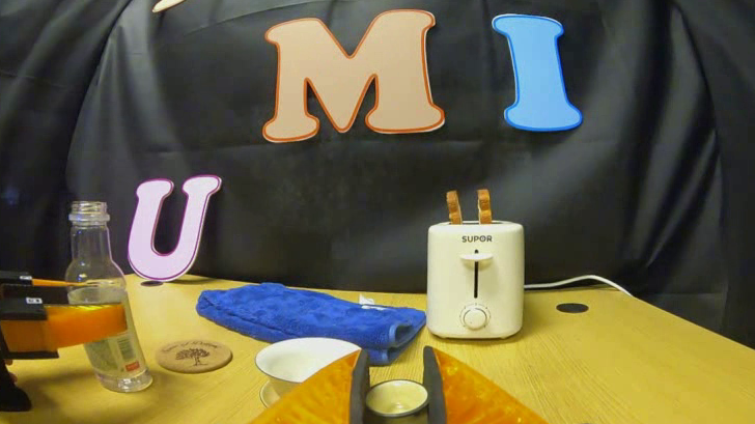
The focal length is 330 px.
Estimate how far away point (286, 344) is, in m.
0.26
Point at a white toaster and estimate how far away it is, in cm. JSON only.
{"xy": [475, 251], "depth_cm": 39.6}
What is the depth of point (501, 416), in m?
0.08
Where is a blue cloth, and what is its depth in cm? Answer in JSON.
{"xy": [272, 313], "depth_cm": 41.4}
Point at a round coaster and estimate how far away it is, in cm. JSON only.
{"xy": [194, 355], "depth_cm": 30.6}
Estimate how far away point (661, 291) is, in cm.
55.1
